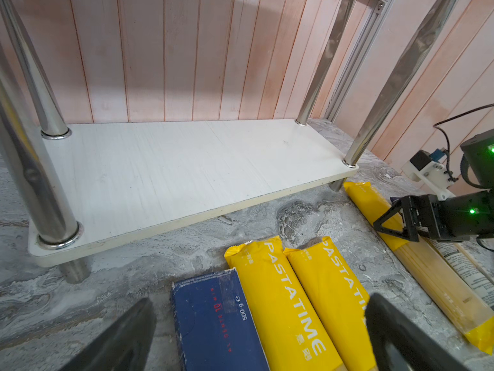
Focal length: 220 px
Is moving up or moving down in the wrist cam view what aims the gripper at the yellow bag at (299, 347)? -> Down
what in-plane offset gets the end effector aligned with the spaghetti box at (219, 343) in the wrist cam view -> Left by 3.4 centimetres and down by 11.4 centimetres
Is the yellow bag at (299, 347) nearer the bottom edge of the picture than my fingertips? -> Yes
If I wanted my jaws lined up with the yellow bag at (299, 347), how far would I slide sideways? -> Right by 4.0 centimetres
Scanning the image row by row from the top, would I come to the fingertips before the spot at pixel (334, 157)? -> No
